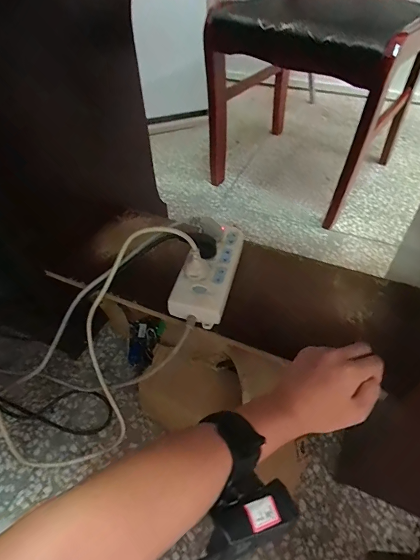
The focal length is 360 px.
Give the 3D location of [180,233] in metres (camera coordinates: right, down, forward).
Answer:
(-0.040, -0.062, 0.481)

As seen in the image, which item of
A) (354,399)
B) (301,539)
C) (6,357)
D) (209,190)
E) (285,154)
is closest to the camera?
(354,399)

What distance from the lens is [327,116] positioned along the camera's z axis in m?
1.43

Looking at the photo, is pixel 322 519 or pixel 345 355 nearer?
pixel 345 355

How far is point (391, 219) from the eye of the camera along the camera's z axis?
1.01 metres

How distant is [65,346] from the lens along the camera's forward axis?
69.9cm

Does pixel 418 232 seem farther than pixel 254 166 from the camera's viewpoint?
No

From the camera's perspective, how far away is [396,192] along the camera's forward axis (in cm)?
109.2

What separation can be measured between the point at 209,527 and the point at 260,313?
32.7cm

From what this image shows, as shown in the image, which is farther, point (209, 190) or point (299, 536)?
point (209, 190)

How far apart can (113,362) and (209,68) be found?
74.6 cm

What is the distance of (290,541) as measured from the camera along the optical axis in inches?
20.35

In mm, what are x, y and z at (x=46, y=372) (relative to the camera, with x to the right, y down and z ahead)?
(-317, 180, 696)

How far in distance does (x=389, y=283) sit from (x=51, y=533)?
51.7 cm

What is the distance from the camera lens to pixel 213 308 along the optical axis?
1.583ft

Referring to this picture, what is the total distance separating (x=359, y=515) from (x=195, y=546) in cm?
24.8

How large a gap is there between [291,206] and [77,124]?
74.2cm

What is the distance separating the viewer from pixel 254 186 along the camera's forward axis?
1.12 metres

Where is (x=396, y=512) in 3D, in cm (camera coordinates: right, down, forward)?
(28.0, 35.0, 53.9)

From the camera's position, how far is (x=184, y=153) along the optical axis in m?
1.23

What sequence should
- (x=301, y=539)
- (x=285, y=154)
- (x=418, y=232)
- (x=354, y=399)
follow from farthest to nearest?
1. (x=285, y=154)
2. (x=418, y=232)
3. (x=301, y=539)
4. (x=354, y=399)

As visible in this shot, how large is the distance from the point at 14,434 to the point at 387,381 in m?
0.64

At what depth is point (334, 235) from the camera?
3.176 feet
